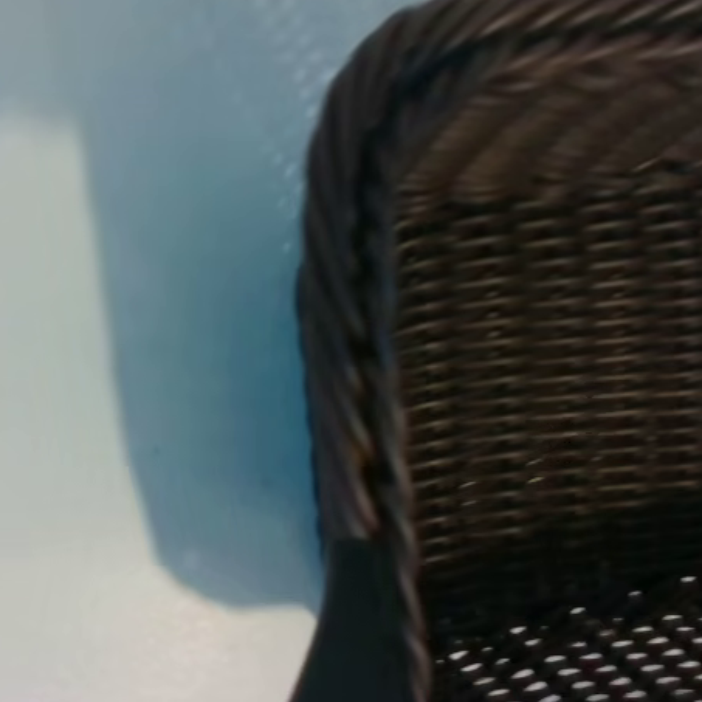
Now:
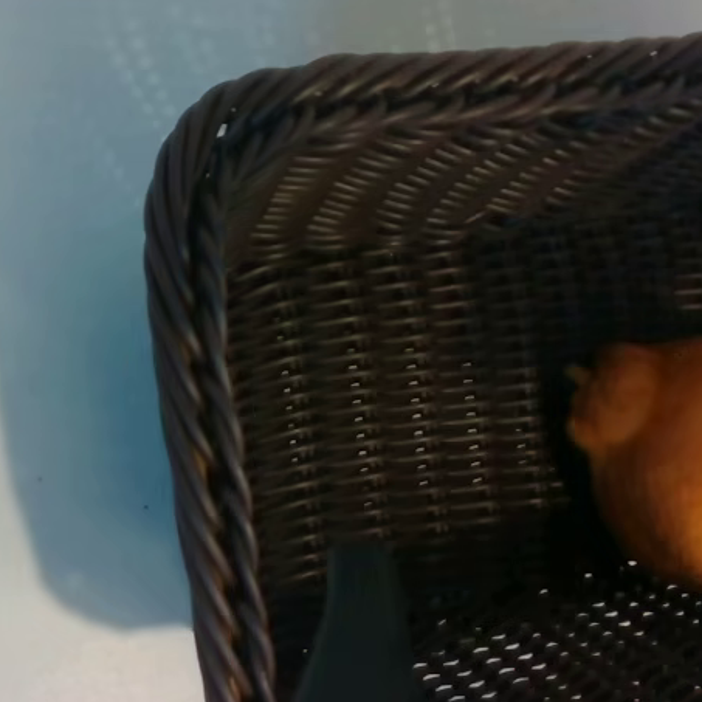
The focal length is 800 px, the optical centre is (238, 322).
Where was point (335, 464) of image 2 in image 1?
[472, 439]
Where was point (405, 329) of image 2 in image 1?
[556, 291]
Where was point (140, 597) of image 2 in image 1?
[259, 575]
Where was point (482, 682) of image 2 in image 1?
[627, 679]
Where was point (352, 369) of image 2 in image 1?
[494, 336]
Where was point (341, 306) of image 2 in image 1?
[486, 265]
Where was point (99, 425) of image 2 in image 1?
[220, 393]
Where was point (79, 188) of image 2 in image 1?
[201, 132]
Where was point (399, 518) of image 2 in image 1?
[538, 499]
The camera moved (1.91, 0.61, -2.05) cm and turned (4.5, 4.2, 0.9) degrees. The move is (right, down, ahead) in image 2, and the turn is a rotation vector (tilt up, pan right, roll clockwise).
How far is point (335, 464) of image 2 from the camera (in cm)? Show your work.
Match in image 1: (472, 439)
Lens distortion: small
Without the rotation = (472, 439) rotated by (-4.5, -4.2, -0.9) degrees = (415, 498)
Disparity in x = 415 - 335 = 80 px
Pixels from centre = 415 - 238 = 177 px
Depth = (focal length * move right - pixels from centre * move ahead) / disparity = (800 * 1.91 - 177 * (-2.05)) / 80 = (1528 - (-362.85)) / 80 = 1890.85 / 80 = 23.6 cm
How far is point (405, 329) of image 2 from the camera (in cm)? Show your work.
Match in image 1: (556, 291)
Lens distortion: small
Without the rotation = (556, 291) rotated by (-4.5, -4.2, -0.9) degrees = (490, 349)
Disparity in x = 490 - 405 = 85 px
Pixels from centre = 490 - 238 = 252 px
Depth = (focal length * move right - pixels from centre * move ahead) / disparity = (800 * 1.91 - 252 * (-2.05)) / 85 = (1528 - (-516.6)) / 85 = 2044.6 / 85 = 24.1 cm
